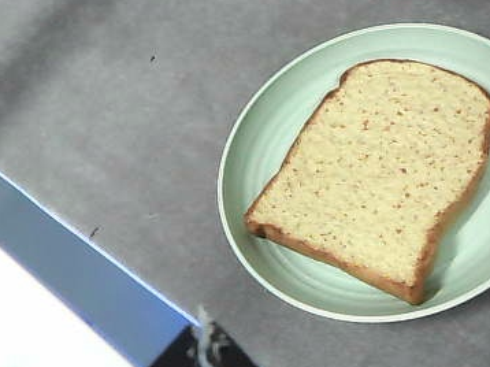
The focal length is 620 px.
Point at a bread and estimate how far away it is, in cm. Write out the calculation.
Position in the image: (379, 169)
Edge pixels: (303, 129), (464, 205)
Apparent span = √((464 - 303)² + (205 - 129)²) = 178 px
Physical span ≈ 10.9 cm
Distance from the camera = focal length · physical span / apparent span = 620 · 10.9 / 178 = 38.0 cm
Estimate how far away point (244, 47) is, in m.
0.478
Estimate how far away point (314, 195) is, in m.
0.375
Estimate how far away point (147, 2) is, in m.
0.543
